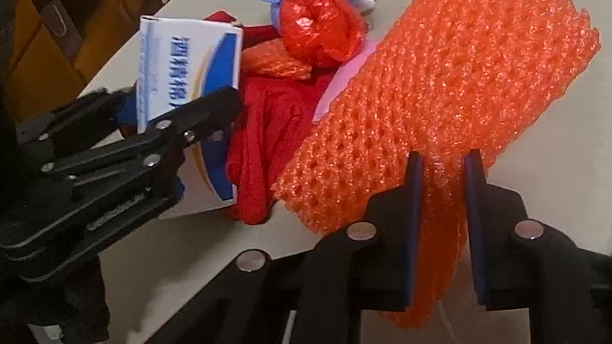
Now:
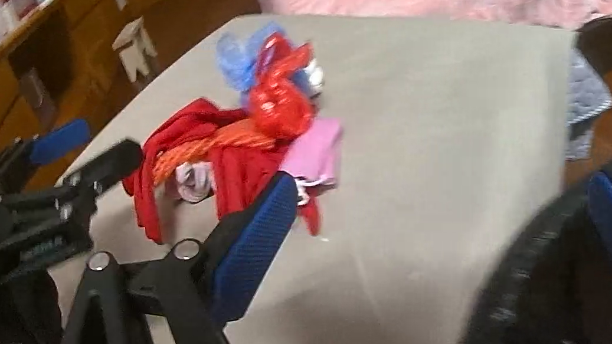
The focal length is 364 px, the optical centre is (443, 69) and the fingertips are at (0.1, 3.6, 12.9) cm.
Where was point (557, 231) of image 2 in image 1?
out of view
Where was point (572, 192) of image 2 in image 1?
out of view
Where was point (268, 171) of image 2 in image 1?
[301, 112]
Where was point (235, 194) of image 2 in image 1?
[253, 146]
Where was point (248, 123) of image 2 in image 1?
[278, 45]
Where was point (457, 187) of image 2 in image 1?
[561, 143]
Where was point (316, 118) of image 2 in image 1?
[367, 40]
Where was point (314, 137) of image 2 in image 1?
[364, 64]
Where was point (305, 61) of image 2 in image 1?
out of view
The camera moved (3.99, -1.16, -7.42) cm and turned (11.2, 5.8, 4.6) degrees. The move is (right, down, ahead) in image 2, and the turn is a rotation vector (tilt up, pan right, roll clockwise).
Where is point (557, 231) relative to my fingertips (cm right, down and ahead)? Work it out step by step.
Match in image 1: out of view, so can't triangulate
Estimated depth ≈ 20.0 cm
Right of the camera ≈ 7.0 cm
Down from the camera ≈ 10.0 cm
Offset = (right, down, depth) − fingertips = (7.0, 10.0, 20.0) − (0.1, 3.6, 12.9) = (6.9, 6.4, 7.1) cm
Is that point where the fingertips would close? no
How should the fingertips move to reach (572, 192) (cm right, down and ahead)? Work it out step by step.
Match in image 1: out of view, so can't triangulate
Estimated depth ≈ 22.3 cm
Right of the camera ≈ 8.7 cm
Down from the camera ≈ 8.3 cm
Offset = (right, down, depth) − fingertips = (8.7, 8.3, 22.3) − (0.1, 3.6, 12.9) = (8.6, 4.7, 9.4) cm
Is that point where the fingertips would close? no
